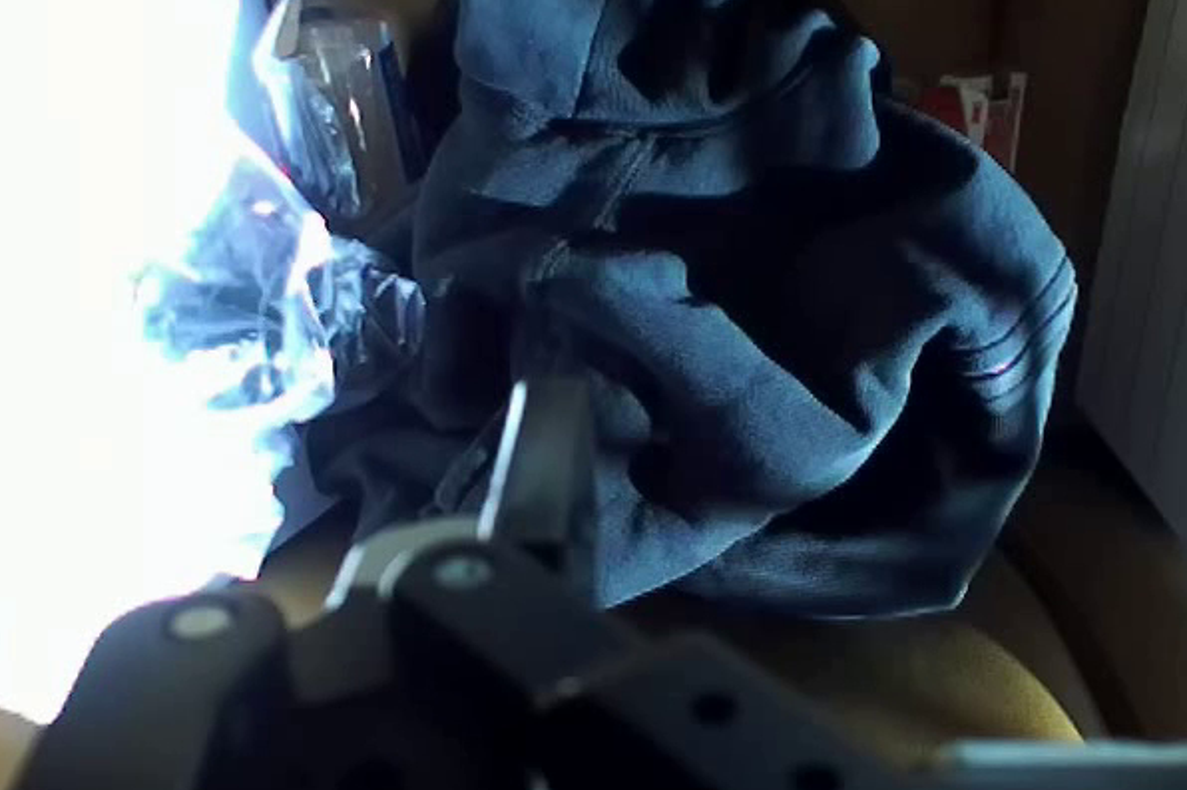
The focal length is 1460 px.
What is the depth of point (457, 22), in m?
0.68
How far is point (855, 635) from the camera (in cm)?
75.0
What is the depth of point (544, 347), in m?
0.66
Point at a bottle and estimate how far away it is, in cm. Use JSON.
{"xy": [331, 52], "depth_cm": 71.6}
